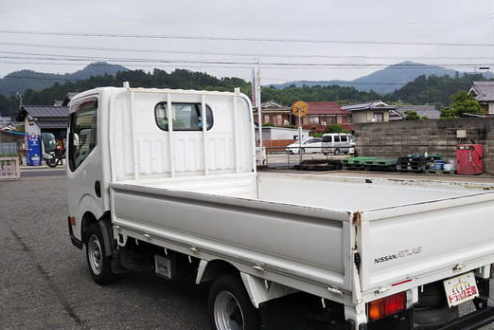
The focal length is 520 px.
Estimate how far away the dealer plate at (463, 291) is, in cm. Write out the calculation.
Edge pixels: (445, 293), (477, 285)
Physical size ≈ 20.8 cm
Apparent size = √((477 - 445)² + (293 - 285)²) = 33 px
Depth = focal length · physical size / apparent size = 520 · 20.8 / 33 = 327.8 cm
